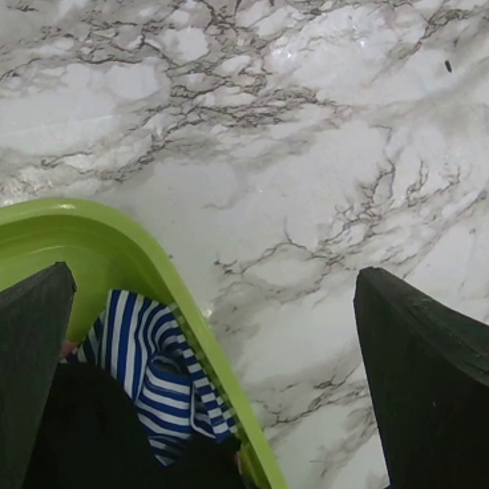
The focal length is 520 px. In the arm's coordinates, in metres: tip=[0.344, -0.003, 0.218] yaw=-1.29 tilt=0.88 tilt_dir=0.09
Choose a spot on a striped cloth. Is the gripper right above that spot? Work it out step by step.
Striped cloth: at (137, 342)
Spot straight below the gripper: (159, 240)
Error right in the image ≈ -0.016 m
Error up in the image ≈ -0.056 m
Image right, in the arm's axes = (cos(yaw), sin(yaw)) = (cos(-1.29), sin(-1.29)) = (0.277, -0.961)
Image up, in the arm's axes = (-sin(yaw), cos(yaw)) = (0.961, 0.277)
Move = error right × image right + error up × image up = -0.016 × (0.277, -0.961) + (-0.056) × (0.961, 0.277) = (-0.058, 0.000) m
New position = tip + move = (0.344, -0.003) + (-0.058, 0.000) = (0.286, -0.003) m
Distance to move = √((-0.058)² + 0.000²) = 0.058 m
Lined up (within 0.02 m)? 0.058 ≥ 0.02, so no
